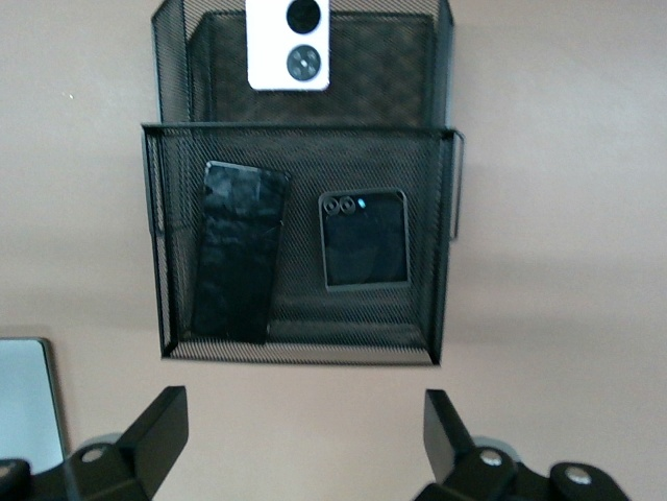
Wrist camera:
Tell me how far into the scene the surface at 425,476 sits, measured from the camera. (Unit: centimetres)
54.8cm
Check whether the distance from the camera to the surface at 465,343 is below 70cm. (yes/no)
yes
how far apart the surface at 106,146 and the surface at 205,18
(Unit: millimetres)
185mm
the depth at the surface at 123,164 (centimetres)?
47.1cm
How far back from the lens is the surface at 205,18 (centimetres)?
43.1cm
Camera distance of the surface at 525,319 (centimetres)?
49.6cm
